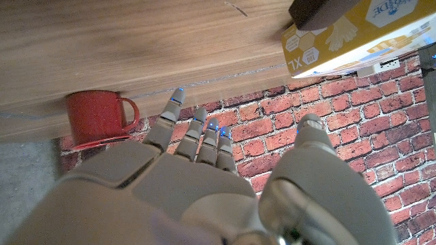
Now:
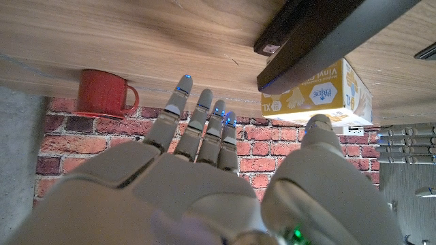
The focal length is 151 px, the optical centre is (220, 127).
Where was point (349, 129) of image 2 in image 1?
[381, 65]
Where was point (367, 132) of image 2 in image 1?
[402, 61]
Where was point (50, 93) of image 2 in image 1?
[57, 134]
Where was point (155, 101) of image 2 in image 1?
[159, 107]
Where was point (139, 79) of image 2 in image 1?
[131, 85]
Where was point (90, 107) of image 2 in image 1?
[87, 136]
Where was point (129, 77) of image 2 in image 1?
[120, 88]
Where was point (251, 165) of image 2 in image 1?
[277, 141]
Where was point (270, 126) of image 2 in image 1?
[288, 93]
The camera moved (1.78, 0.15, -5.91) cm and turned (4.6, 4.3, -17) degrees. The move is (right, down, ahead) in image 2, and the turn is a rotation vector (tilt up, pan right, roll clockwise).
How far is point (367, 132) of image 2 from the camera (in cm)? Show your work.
In image 1: (402, 61)
Lens distortion: small, but non-square pixels can throw off triangulation
Depth ≈ 87.5 cm
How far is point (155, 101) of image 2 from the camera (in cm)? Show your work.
In image 1: (159, 107)
Lens distortion: small
Corrected for the turn = (159, 107) rotated by (-4.6, -4.3, 17) degrees = (153, 100)
Shift in x = 153 − 155 = -2 px, too small to triangulate
Depth ≈ 51.2 cm
